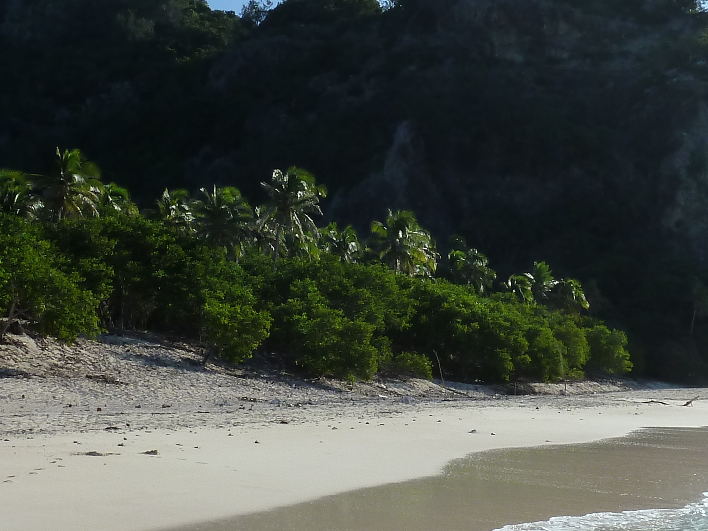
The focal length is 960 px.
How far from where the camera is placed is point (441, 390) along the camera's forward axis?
46.8 m

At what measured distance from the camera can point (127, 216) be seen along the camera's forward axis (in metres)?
46.3

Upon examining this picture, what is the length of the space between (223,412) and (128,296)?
16.0 meters

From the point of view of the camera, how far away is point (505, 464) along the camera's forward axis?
17.6m

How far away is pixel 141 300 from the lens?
41.7 m

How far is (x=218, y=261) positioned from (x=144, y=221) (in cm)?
374

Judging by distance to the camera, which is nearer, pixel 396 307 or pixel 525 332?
pixel 396 307

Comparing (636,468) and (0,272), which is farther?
(0,272)

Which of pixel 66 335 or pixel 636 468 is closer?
pixel 636 468

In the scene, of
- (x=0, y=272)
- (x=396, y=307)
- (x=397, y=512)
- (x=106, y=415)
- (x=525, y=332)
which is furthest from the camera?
(x=525, y=332)

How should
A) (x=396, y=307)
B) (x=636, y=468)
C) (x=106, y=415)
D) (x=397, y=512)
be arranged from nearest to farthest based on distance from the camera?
(x=397, y=512) < (x=636, y=468) < (x=106, y=415) < (x=396, y=307)

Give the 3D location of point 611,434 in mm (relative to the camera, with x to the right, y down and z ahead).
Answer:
(6909, 4567, 25511)

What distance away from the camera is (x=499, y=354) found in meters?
51.8

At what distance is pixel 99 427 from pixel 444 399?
84.5 feet

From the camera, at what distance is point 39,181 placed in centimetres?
5792

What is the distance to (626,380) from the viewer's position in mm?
76754

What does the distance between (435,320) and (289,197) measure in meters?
13.5

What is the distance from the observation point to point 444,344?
52.3 metres

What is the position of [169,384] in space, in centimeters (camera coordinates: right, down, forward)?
(-651, 423, 3368)

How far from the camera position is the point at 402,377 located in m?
47.8

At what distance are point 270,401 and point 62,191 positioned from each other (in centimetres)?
2279

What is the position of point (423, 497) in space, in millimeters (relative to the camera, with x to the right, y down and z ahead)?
(984, 3281, 13339)

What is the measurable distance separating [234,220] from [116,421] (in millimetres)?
31003
